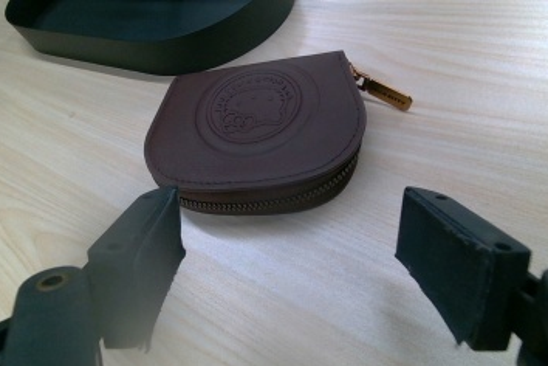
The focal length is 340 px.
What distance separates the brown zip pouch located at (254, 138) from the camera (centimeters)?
About 15.6 centimeters
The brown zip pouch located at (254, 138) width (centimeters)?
About 10.5 centimeters
